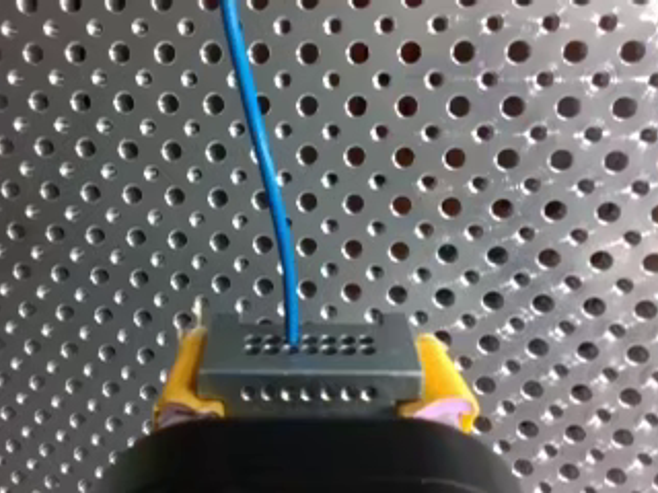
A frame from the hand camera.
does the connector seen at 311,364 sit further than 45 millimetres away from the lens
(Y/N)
Y

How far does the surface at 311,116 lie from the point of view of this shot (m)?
0.257 metres

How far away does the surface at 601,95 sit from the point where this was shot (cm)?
24.1 centimetres

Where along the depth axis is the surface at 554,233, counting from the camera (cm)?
25.8 centimetres

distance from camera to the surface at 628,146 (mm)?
245 millimetres

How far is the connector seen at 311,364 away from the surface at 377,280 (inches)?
6.4 inches

